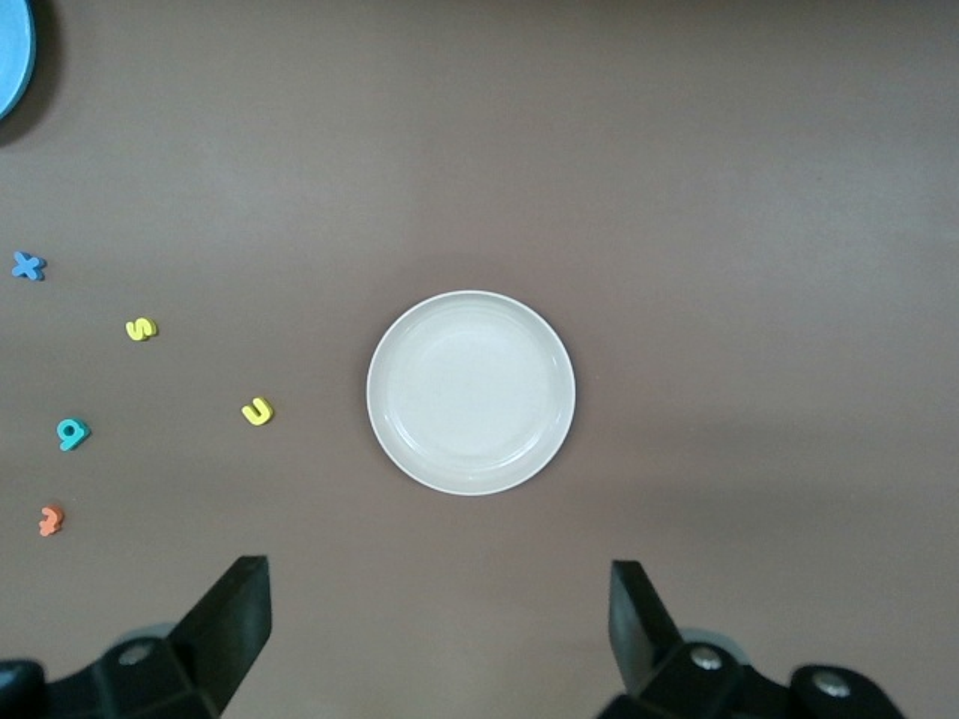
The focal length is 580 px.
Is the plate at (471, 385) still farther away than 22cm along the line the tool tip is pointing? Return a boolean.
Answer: true
